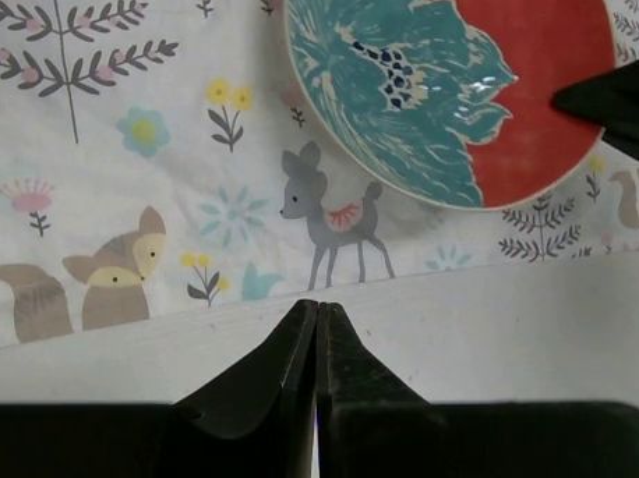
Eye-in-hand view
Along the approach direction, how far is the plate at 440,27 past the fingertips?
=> 25.5 centimetres.
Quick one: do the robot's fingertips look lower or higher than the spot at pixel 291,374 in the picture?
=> Higher.
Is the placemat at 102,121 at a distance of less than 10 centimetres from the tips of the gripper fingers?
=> No.
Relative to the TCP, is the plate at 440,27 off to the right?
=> Yes.
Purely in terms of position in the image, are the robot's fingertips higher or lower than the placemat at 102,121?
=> Lower.
